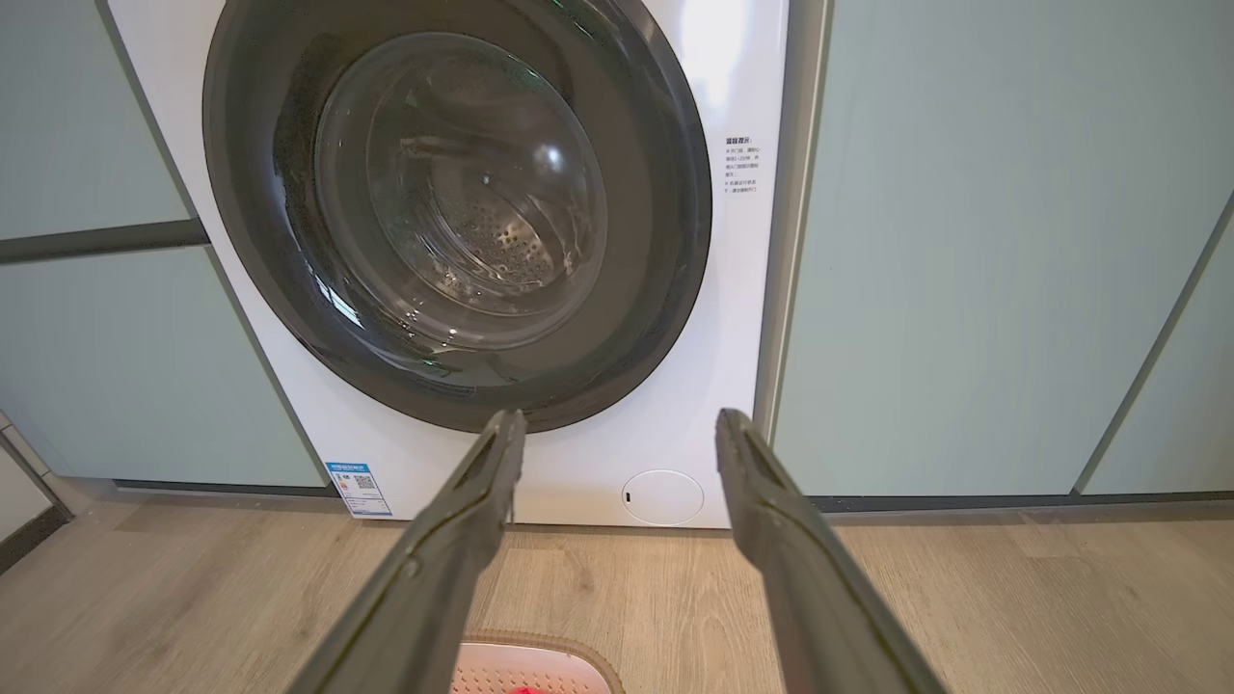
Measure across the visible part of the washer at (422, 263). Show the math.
Actual size ≈ 60.2 cm
Edge pixels: (221, 263), (765, 263)
Size in pixels = 765 − 221 = 544 px
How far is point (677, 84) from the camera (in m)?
0.39
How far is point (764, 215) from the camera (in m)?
0.46
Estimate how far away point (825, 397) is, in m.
0.57
